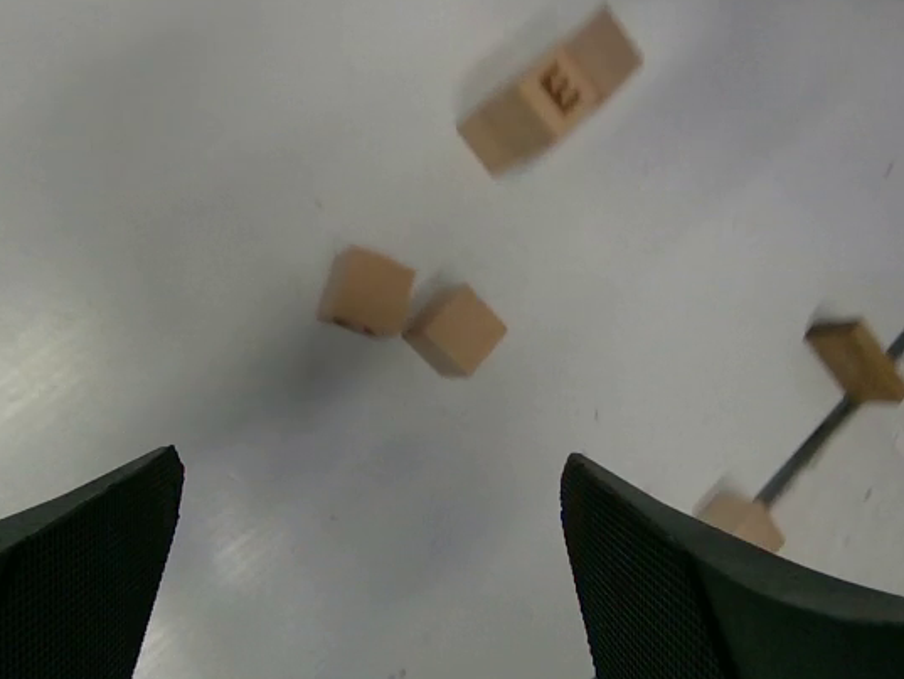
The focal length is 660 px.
If a person has spotted the plain cube seen at (367,294), is looking rightward in the picture the right advice for finding the plain block seen at (845,346)? Answer in JSON.
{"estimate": "yes"}
If the robot clears objects from left to right in the image, which does it pick first, the plain block seen at (845,346) or the plain cube seen at (367,294)? Answer in JSON.
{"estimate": "the plain cube"}
